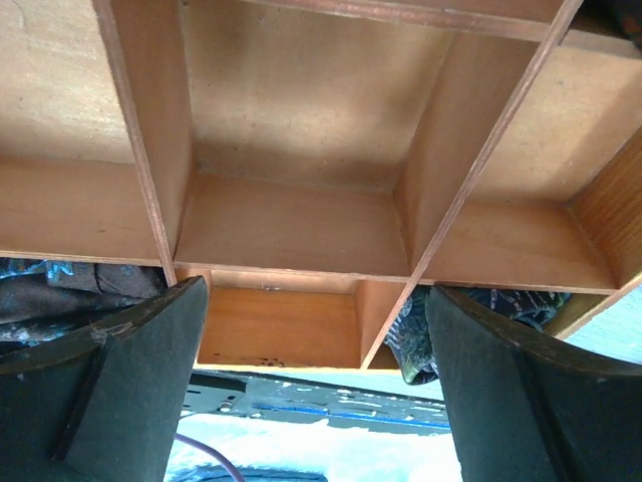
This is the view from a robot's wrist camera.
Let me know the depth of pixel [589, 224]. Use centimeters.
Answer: Approx. 16.4 centimeters
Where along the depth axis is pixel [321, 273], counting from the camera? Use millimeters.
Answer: Approx. 134 millimeters
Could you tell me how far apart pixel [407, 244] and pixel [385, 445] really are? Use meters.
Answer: Approx. 0.480 meters
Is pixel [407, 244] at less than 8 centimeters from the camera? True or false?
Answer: False
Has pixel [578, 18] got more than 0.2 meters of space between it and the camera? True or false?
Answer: False
